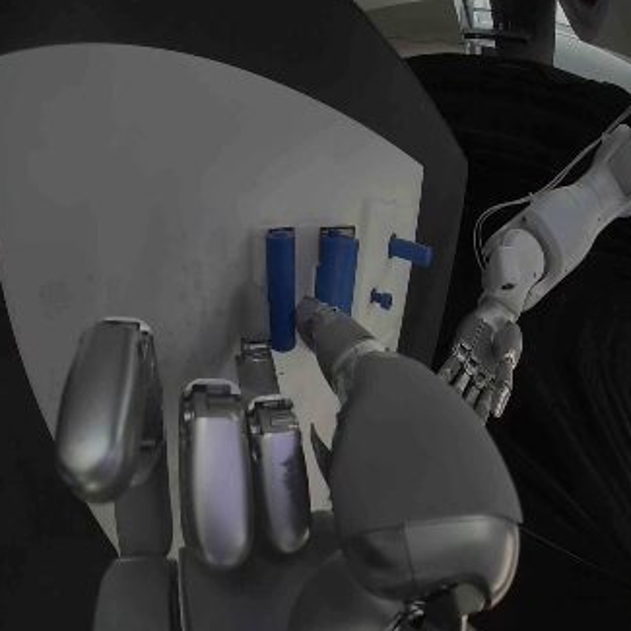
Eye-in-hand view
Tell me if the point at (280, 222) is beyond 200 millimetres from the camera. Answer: No
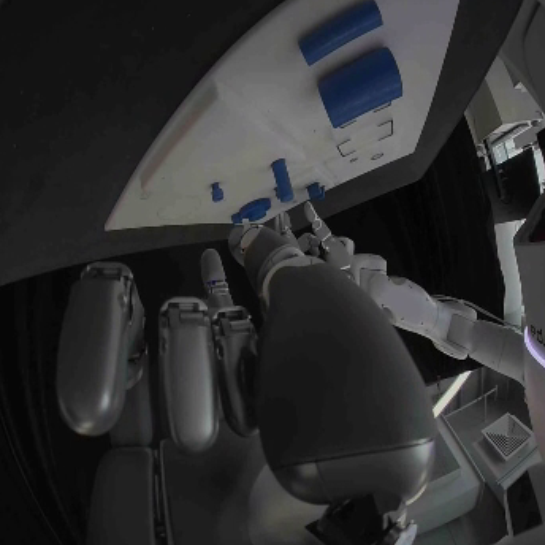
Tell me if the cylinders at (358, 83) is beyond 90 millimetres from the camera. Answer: Yes
